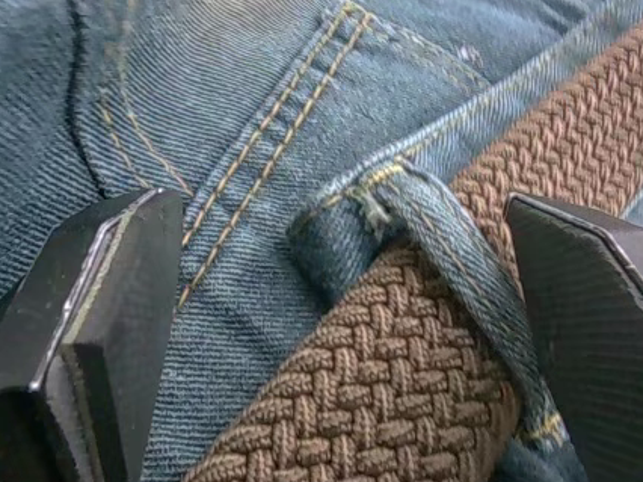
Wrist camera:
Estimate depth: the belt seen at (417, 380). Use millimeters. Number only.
88
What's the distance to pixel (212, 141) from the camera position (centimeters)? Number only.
11.1
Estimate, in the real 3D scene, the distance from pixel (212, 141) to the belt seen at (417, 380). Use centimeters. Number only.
5.7
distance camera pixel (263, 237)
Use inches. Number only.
4.3
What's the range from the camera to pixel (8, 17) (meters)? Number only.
0.070
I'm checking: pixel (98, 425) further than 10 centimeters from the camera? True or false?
false
